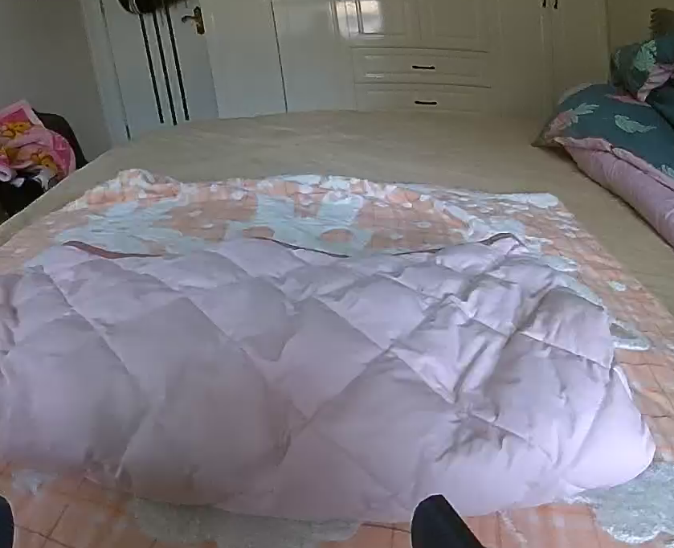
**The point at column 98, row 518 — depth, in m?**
approximately 0.288 meters

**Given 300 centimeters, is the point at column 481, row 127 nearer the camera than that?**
yes

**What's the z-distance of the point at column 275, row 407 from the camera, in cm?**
approximately 27.9 centimeters

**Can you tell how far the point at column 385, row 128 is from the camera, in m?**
approximately 1.571 meters

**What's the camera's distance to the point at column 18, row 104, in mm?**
approximately 2130 millimeters

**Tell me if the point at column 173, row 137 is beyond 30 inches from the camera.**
yes

